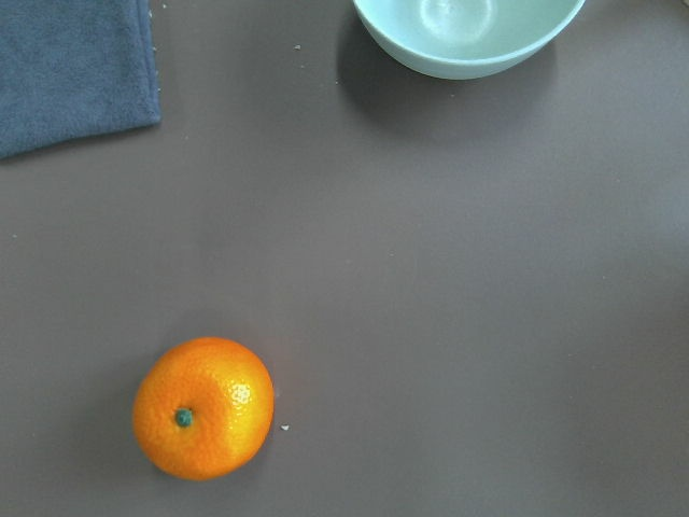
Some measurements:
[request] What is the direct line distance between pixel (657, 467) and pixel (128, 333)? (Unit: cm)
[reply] about 31.9 cm
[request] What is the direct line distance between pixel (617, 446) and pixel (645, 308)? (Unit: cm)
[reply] about 8.0 cm
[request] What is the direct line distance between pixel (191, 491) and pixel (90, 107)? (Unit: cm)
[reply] about 24.7 cm
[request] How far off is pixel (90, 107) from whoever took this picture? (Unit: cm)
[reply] about 31.9 cm
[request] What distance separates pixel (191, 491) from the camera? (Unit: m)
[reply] about 0.295 m
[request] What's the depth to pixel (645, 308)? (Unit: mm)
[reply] about 288 mm
